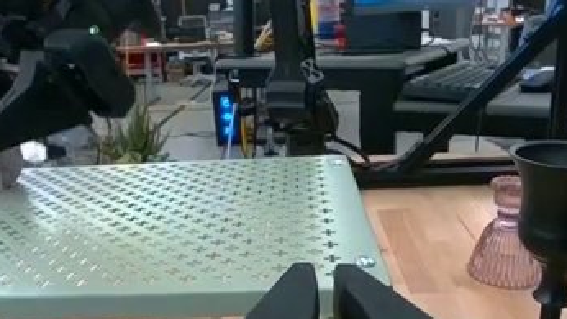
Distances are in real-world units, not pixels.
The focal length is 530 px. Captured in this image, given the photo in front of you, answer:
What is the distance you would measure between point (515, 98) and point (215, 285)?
752mm

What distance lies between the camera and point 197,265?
9.45 inches

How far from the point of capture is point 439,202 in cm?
69.5

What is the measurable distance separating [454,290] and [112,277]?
0.364 meters

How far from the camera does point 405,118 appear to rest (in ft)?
3.501

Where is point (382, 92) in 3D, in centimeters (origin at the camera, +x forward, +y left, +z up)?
(108.4, -19.9, 13.4)

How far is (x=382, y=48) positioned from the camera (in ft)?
4.169

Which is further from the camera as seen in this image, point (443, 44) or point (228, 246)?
point (443, 44)

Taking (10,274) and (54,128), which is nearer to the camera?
(10,274)

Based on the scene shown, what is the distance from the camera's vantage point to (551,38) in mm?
672

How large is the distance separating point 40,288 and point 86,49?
16.5 cm

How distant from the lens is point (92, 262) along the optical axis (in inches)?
9.95

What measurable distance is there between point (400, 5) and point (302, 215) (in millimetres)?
1021

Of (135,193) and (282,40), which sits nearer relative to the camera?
(135,193)

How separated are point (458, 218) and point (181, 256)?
0.478m

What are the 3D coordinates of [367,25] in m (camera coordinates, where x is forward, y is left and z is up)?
(1.242, -0.193, 0.306)

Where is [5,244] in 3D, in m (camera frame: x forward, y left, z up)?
(0.276, 0.148, -0.045)

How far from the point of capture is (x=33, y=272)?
24.8 cm

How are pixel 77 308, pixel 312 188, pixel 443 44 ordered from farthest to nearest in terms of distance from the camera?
pixel 443 44 > pixel 312 188 > pixel 77 308

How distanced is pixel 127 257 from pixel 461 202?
0.535 meters

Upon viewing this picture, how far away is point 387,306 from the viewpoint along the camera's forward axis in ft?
0.269

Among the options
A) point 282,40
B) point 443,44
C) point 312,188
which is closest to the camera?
point 312,188

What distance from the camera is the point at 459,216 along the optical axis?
65.5 cm
